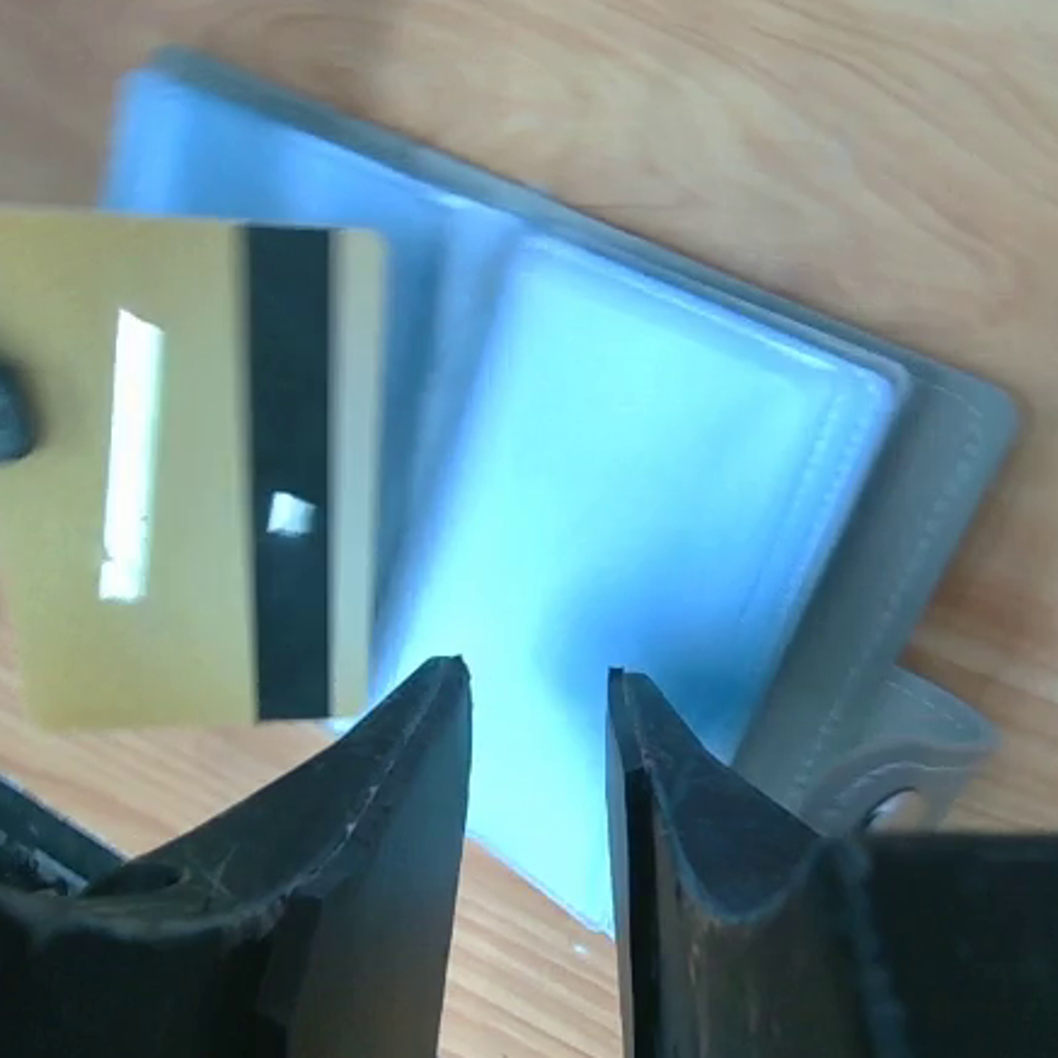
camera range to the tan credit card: 148mm.
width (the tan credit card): 51mm.
